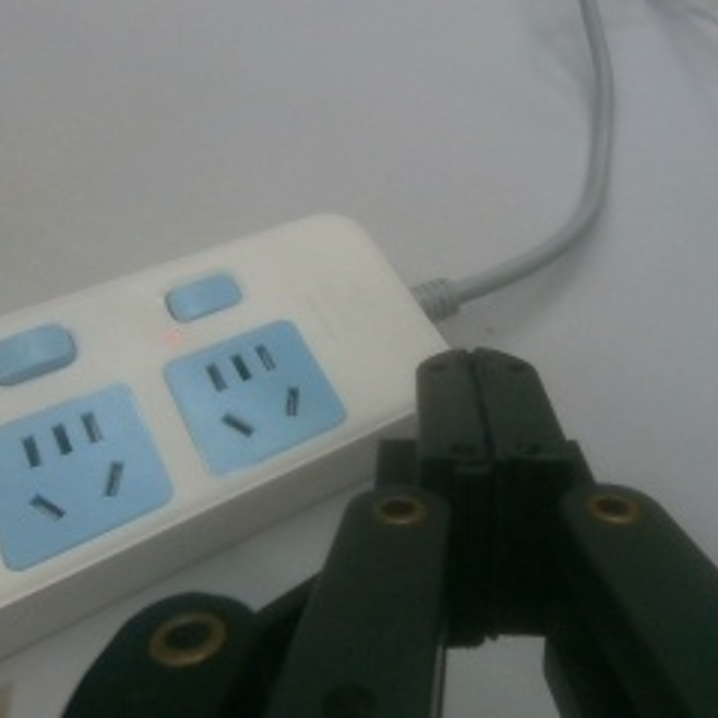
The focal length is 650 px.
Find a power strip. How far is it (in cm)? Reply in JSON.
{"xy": [28, 462], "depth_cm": 14.0}
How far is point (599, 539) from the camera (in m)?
0.07
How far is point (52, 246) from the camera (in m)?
0.21
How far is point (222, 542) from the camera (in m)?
0.16
